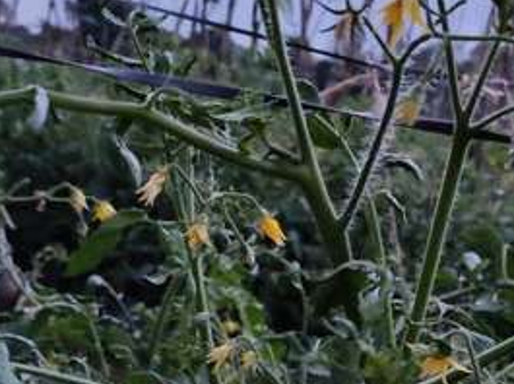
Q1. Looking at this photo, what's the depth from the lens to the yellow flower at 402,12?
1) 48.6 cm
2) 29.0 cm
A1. 1

